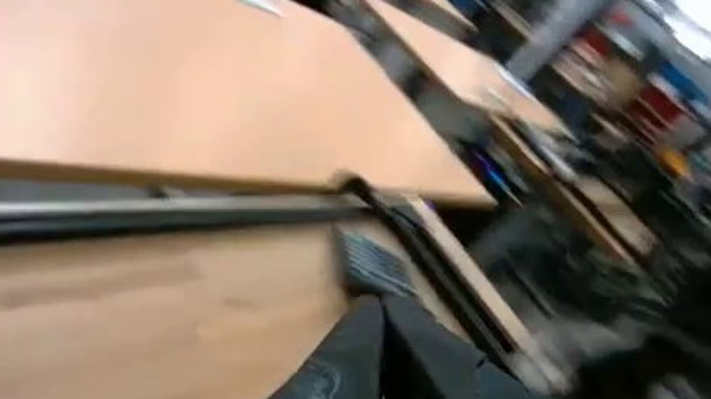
(1) Which is closest to the camera between point (263, 19) and point (283, 225)?
Solution: It looks like point (283, 225) is nearer.
(2) Quick one: depth of point (114, 143) (cm)?
Solution: The camera is 56.3 centimeters from point (114, 143).
(3) How far is point (285, 201) from where the picture was taken (cm)?
Solution: About 66.0 centimeters.
